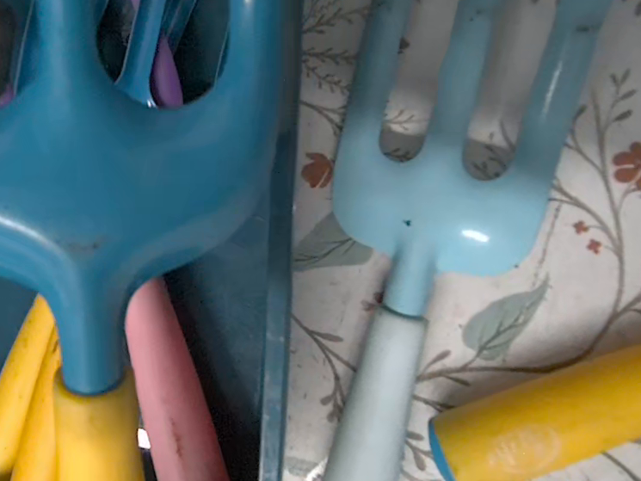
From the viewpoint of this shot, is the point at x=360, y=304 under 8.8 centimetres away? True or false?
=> false
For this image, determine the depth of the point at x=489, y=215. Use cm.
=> roughly 18.9 centimetres
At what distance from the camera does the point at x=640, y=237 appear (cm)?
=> roughly 20.3 centimetres
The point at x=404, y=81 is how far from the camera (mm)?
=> roughly 208 millimetres
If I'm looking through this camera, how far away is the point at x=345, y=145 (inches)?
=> roughly 7.8 inches
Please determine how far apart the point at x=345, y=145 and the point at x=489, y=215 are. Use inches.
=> roughly 1.9 inches
